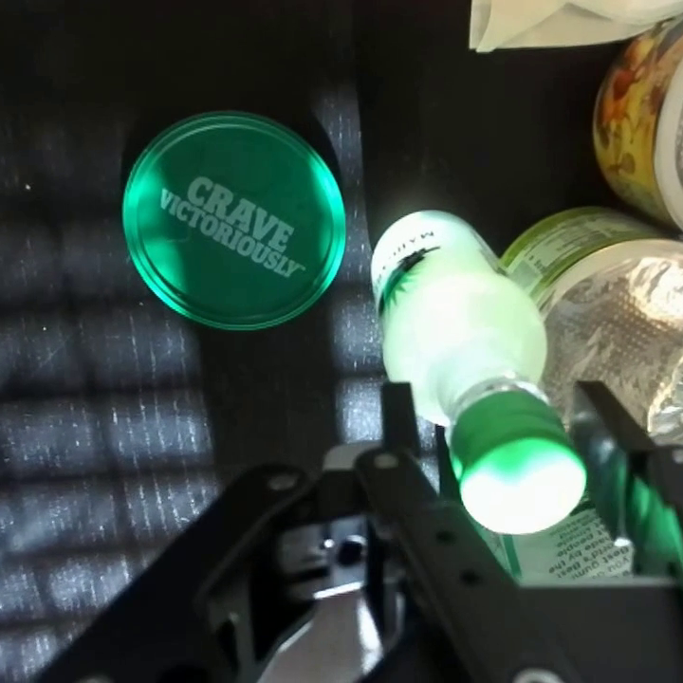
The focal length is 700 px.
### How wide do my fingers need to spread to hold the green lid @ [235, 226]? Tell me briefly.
roughly 8.7 cm

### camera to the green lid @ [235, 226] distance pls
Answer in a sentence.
It's about 27.7 cm away.

